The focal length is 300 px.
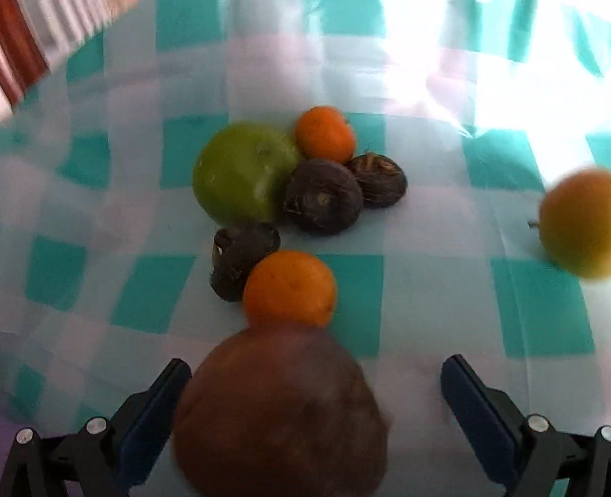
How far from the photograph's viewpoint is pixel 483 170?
174mm

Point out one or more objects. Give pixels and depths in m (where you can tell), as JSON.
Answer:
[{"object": "large brown fruit", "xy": [284, 425], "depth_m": 0.060}, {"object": "yellow apple", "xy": [590, 224]}, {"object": "green apple", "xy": [244, 175], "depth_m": 0.150}, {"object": "dark chestnut", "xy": [240, 263], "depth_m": 0.130}]

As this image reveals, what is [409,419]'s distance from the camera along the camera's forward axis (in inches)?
3.89

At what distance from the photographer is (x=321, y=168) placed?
0.154m

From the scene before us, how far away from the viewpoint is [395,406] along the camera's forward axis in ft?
0.340

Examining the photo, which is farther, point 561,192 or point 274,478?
point 561,192

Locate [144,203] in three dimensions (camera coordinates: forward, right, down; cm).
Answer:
(21.7, -12.9, -3.8)

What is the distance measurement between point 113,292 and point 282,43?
20.5 cm

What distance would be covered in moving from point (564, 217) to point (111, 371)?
0.825 ft

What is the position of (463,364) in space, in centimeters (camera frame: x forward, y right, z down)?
(9.1, 5.6, 4.0)

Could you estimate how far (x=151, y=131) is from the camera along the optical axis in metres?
0.205

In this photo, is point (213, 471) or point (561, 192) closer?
point (213, 471)

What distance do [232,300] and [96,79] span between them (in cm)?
22.7

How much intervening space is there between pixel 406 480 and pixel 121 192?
0.271 meters

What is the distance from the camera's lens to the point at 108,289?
0.185 metres

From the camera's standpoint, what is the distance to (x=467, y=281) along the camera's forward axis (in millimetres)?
131

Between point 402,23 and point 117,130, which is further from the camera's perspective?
point 117,130

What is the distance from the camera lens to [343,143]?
167 millimetres
